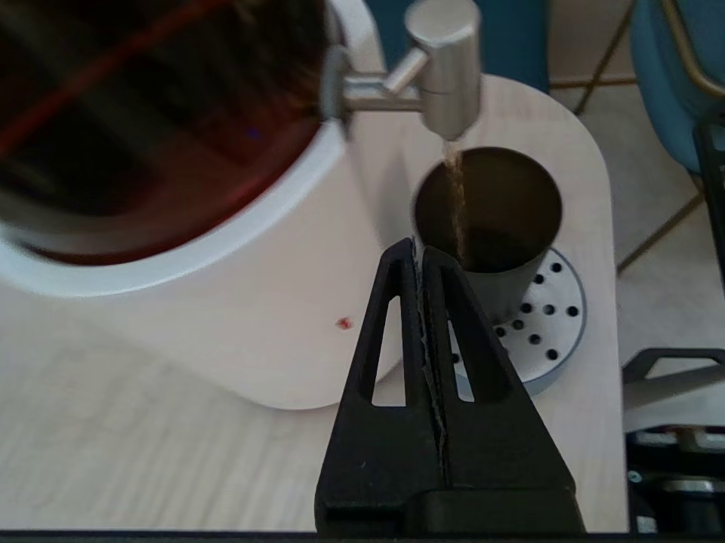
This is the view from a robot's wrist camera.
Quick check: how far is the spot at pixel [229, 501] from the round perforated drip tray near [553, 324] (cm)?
28.3 cm.
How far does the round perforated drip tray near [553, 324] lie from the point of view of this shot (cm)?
34.0 cm.
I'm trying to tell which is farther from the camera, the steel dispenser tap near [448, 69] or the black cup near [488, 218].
The black cup.
